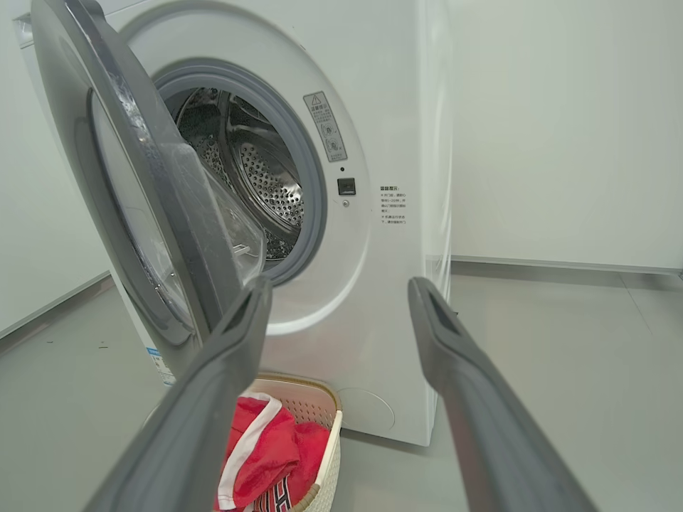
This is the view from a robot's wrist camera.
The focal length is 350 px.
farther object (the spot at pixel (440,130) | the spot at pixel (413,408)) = The spot at pixel (413,408)
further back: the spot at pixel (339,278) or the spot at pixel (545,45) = The spot at pixel (545,45)
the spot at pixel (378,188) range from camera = 15 inches
